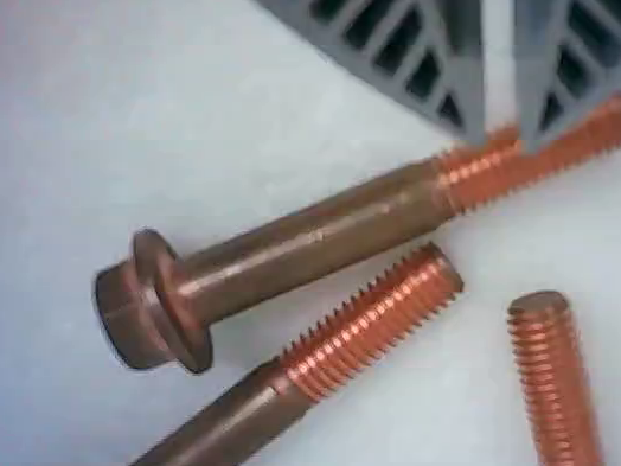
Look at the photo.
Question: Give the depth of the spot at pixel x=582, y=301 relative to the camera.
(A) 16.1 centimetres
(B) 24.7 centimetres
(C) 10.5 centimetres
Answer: A

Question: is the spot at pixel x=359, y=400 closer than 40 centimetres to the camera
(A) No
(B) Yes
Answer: B

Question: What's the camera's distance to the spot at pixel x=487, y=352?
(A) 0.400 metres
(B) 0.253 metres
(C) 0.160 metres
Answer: C

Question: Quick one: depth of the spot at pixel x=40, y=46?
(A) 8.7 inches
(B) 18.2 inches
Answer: A

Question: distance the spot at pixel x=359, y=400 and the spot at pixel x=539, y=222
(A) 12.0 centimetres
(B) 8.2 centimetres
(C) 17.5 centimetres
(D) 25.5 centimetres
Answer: B

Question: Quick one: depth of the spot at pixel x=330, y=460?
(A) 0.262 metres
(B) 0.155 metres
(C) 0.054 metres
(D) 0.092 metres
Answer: B

